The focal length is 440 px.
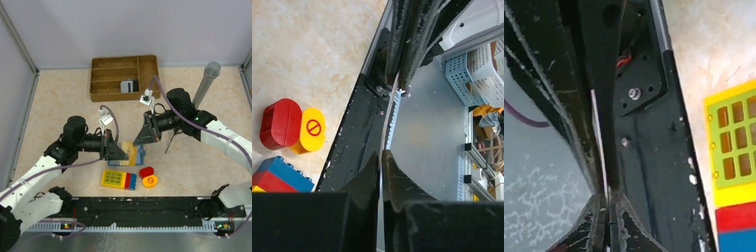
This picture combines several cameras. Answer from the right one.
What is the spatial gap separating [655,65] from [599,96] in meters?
0.306

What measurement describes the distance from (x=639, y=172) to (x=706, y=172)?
0.277 ft

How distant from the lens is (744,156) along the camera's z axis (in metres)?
0.347

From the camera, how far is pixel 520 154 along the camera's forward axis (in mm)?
654

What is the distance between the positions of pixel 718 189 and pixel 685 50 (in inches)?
6.58

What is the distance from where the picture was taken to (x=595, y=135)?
0.185 metres

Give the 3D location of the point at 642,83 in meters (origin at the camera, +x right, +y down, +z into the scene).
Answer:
(0.013, -0.046, 0.485)

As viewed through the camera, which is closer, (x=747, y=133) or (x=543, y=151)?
(x=747, y=133)

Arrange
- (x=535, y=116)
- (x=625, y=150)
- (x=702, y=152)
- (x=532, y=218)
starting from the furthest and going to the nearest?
(x=535, y=116), (x=532, y=218), (x=625, y=150), (x=702, y=152)

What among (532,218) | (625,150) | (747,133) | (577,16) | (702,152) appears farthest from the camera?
(532,218)

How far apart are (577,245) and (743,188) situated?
0.268m

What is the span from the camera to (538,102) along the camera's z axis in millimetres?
211

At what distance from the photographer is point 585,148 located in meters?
0.183

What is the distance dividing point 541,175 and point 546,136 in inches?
2.19

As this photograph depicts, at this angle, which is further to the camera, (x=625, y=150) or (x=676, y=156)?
(x=625, y=150)

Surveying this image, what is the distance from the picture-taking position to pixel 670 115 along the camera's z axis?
1.492 ft

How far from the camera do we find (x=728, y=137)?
361mm

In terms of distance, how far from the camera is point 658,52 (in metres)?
0.481

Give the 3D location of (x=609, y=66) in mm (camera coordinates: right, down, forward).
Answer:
(-8, -23, 175)

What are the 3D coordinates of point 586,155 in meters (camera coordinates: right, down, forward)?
(-0.018, 0.012, 0.184)

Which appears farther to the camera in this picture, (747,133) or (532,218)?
(532,218)

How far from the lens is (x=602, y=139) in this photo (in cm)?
18.5

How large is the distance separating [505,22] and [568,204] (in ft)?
1.272
